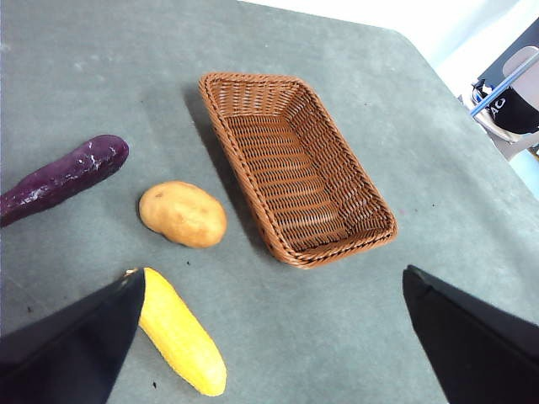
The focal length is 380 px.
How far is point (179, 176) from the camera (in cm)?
47.6
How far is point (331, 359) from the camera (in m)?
0.429
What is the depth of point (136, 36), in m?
0.586
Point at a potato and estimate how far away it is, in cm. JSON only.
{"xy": [177, 209], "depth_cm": 38.6}
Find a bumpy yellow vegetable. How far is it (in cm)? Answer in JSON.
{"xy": [171, 326], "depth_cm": 33.2}
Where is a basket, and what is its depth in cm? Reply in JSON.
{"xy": [318, 209], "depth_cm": 54.3}
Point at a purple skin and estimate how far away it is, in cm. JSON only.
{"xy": [99, 156], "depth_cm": 39.8}
